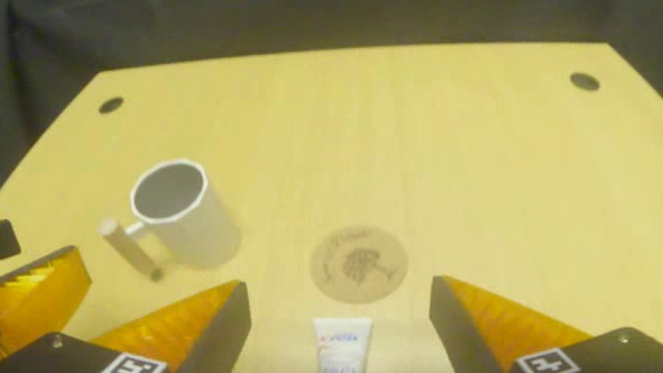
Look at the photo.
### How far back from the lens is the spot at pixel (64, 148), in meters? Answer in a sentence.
The distance from the camera to the spot at pixel (64, 148) is 0.56 m.

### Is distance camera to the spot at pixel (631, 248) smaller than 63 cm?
yep

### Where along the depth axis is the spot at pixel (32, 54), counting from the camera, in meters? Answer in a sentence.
From the viewpoint of this photo, the spot at pixel (32, 54) is 0.67 m away.

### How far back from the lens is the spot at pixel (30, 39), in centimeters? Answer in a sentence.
Relative to the camera, the spot at pixel (30, 39) sits at a depth of 65 cm.

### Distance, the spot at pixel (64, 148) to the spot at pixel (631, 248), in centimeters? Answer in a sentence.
The spot at pixel (64, 148) and the spot at pixel (631, 248) sit about 84 cm from each other.

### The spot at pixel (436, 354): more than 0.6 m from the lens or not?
nope

